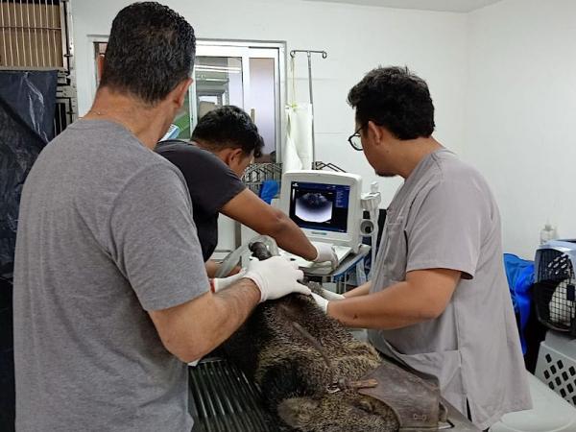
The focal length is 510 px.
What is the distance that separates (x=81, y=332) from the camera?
2.60 ft

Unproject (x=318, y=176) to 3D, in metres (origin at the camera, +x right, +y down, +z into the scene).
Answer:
(0.16, -0.21, 2.62)

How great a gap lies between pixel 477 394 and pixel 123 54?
1.09 m

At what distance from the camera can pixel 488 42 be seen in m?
3.89

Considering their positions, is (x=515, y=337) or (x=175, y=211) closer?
(x=175, y=211)

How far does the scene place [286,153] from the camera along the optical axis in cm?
354

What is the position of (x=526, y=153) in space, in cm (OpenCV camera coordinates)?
(170, -45, 360)

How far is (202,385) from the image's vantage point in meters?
1.17

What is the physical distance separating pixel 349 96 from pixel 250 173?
7.66 feet

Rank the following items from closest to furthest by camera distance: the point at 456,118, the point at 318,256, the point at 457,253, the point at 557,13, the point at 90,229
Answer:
the point at 90,229, the point at 457,253, the point at 318,256, the point at 557,13, the point at 456,118

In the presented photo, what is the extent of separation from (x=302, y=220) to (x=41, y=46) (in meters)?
1.49

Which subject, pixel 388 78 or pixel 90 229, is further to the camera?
pixel 388 78

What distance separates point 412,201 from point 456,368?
16.3 inches

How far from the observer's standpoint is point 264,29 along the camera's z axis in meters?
3.63

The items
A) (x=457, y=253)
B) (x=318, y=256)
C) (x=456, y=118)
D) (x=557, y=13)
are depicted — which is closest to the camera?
(x=457, y=253)

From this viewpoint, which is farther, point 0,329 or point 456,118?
point 456,118

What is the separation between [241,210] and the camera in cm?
162

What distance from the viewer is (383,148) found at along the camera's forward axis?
4.52ft

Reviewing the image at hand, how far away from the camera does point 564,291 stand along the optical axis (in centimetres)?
237

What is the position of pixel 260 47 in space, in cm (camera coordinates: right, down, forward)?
(-20, -124, 372)

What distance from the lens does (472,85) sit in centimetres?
410

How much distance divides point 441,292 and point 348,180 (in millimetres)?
1438

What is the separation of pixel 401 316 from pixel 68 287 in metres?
0.73
